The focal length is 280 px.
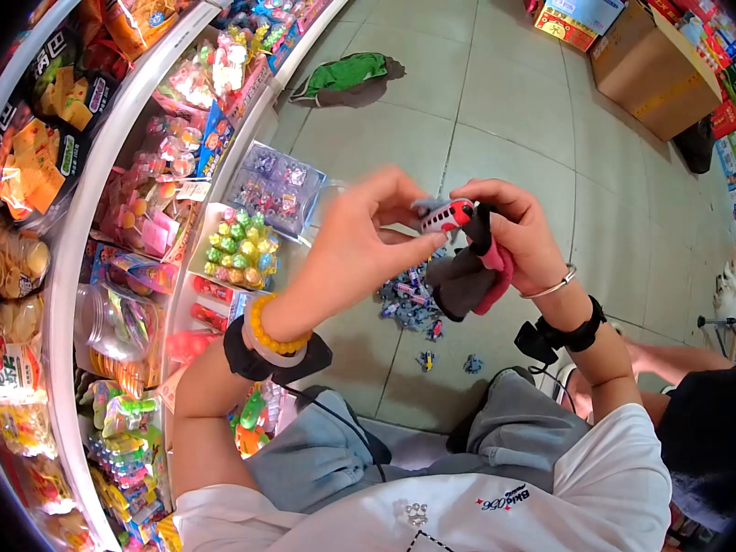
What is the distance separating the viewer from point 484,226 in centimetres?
18.3

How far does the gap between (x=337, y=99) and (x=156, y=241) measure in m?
0.591

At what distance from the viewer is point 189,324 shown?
499 millimetres

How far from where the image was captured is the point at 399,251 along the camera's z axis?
190 mm

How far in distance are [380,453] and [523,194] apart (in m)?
0.637

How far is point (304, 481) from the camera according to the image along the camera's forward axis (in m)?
0.222

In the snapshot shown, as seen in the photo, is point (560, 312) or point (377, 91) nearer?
point (560, 312)

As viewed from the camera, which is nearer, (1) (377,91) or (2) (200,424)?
(2) (200,424)

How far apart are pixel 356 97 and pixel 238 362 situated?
738 millimetres

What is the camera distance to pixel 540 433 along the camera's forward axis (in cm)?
25.2

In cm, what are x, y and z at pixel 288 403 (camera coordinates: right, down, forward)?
(-18.5, 29.3, 58.5)

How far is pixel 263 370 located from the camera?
21.7 centimetres

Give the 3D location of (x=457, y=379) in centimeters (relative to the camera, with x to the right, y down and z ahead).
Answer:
(20.6, 24.0, 59.8)

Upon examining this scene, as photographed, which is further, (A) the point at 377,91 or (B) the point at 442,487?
(A) the point at 377,91

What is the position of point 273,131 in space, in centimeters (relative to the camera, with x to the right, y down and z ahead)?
(-26.9, -40.2, 68.6)

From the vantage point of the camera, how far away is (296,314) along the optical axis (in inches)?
7.80

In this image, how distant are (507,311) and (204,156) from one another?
72.9 centimetres

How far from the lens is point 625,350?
217 mm

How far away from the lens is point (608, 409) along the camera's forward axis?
20.3cm

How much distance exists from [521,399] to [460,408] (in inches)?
9.22

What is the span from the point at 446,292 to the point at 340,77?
0.741 meters
